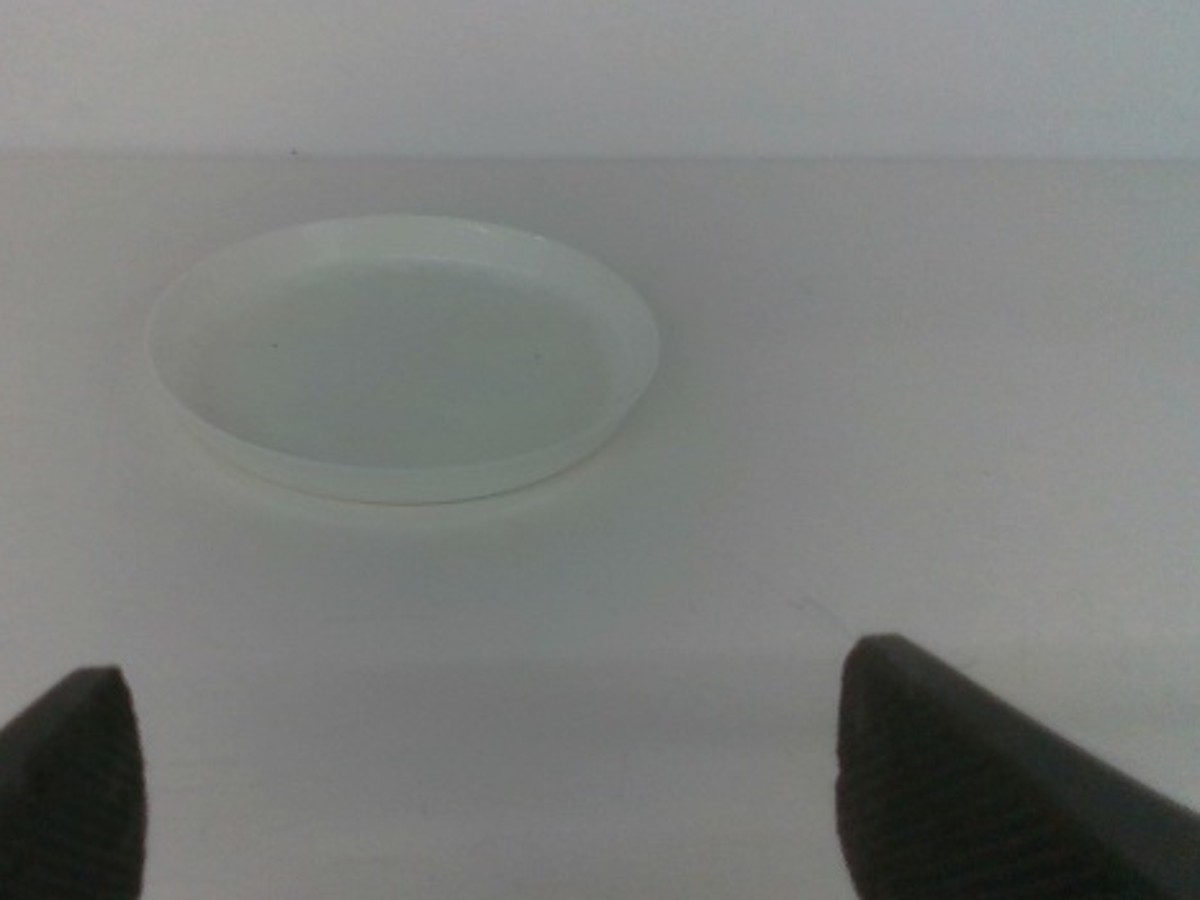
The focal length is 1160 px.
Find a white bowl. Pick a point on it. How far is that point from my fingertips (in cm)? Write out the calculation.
Where the fingertips would meet: at (500, 741), depth: about 11.9 cm
White bowl: at (402, 358), depth: about 43.5 cm
Forward = object depth - fingertip depth = 43.5 - 11.9 = 31.6 cm
Right of the fingertips: about -2.6 cm
Down from the fingertips: about -6.1 cm
Total distance = sqrt(forward^2 + right^2 + down^2) = sqrt(31.6^2 + (-2.6)^2 + (-6.1)^2) = 32.3 cm
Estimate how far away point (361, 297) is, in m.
0.474
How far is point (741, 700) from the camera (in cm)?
30.5
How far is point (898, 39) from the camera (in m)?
0.597
